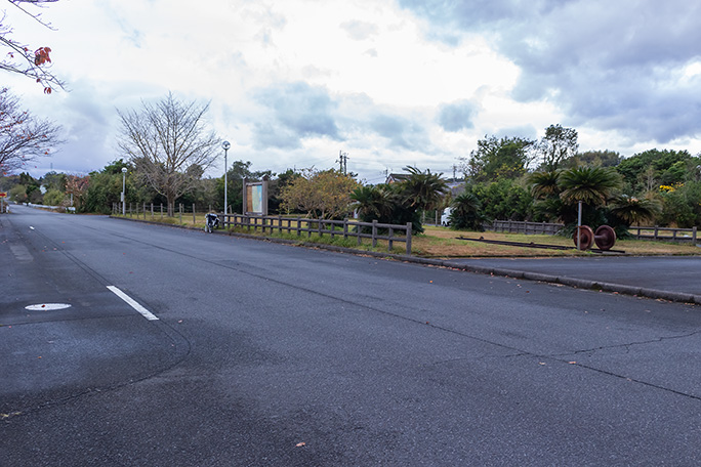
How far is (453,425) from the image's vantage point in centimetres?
353

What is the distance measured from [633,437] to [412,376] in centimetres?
180

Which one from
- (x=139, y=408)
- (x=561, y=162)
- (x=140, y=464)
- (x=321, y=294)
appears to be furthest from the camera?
(x=561, y=162)

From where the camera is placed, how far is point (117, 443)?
322cm

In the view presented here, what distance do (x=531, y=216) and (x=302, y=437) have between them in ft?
149

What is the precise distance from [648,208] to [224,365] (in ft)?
102

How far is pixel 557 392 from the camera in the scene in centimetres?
421

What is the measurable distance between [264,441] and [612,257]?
1972 cm

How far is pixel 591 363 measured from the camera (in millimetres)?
5117

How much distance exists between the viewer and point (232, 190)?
65000mm

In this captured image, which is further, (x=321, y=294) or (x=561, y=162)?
(x=561, y=162)

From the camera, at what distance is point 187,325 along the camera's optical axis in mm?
6402

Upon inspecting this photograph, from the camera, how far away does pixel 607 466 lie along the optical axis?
9.87ft

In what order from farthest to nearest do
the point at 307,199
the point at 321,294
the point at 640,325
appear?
1. the point at 307,199
2. the point at 321,294
3. the point at 640,325

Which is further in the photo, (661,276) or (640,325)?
(661,276)

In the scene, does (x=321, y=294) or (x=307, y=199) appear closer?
(x=321, y=294)

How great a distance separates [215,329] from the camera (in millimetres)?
6195

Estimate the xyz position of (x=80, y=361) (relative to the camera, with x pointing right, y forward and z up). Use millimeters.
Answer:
(-2645, 4883, -1249)

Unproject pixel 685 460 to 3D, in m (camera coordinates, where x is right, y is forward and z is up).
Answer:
(2.07, 3.08, -1.40)

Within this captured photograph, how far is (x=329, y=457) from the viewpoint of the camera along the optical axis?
10.1 ft

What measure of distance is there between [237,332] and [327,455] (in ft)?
10.5

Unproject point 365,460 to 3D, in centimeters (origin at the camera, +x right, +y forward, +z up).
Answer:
(9, 305, -139)

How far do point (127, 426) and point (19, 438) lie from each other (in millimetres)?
649
